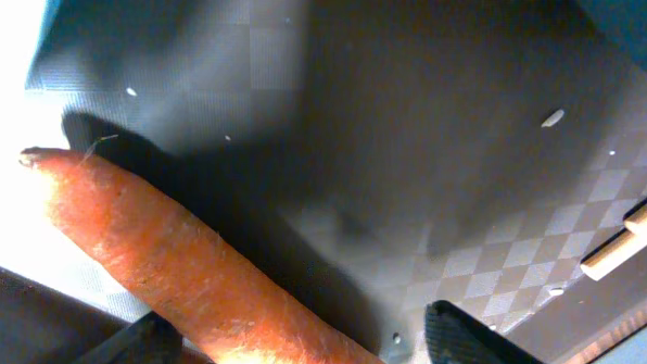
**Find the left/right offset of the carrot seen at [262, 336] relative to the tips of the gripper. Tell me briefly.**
For the carrot: 0.9 centimeters left.

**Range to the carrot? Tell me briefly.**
Around 7.9 centimeters.

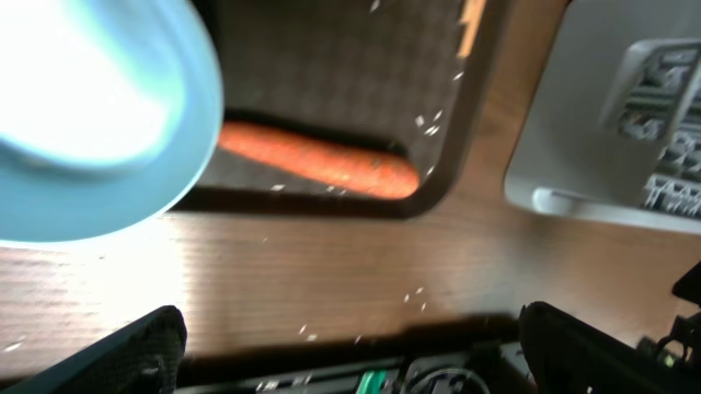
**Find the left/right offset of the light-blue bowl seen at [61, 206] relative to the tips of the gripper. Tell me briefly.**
For the light-blue bowl: 12.7 centimeters left.

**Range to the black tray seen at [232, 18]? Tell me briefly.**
Around 18.0 centimeters.

